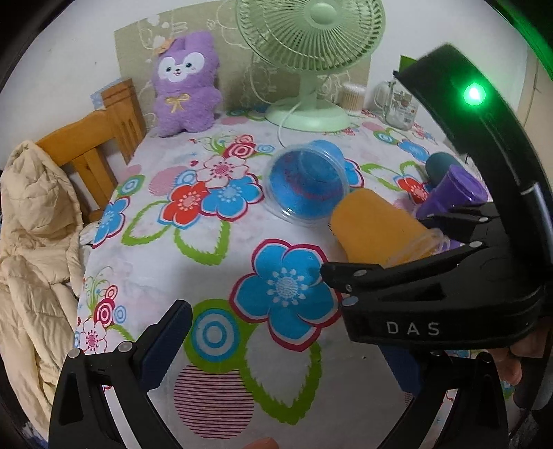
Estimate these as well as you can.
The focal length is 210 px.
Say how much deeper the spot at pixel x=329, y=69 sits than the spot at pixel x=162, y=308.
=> 0.09 meters
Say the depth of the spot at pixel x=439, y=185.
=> 0.17 meters
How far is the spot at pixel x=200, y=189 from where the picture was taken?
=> 0.24 meters
